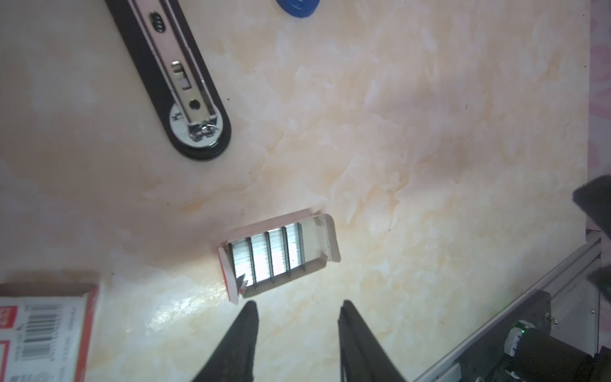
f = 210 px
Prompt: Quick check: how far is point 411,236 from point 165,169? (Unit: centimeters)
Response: 22

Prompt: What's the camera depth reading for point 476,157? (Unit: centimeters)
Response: 25

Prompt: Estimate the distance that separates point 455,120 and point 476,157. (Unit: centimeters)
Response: 5

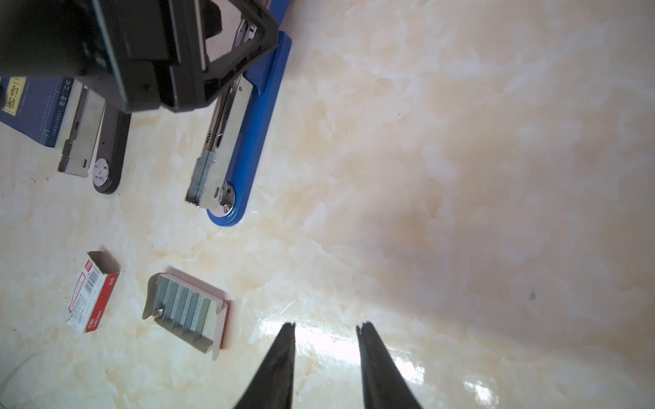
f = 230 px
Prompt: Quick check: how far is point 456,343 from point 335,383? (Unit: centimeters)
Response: 8

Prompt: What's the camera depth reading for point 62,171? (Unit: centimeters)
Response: 22

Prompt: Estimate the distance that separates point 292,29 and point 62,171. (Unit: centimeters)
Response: 25

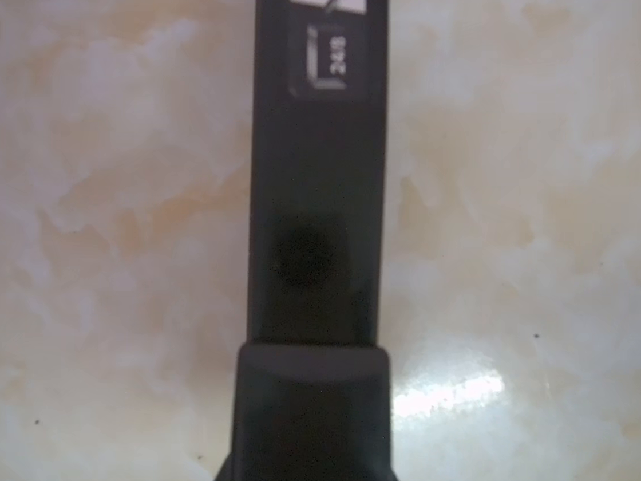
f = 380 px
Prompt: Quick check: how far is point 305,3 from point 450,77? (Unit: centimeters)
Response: 5

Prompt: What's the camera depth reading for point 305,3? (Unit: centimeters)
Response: 7

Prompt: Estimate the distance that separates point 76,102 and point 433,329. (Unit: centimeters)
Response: 12

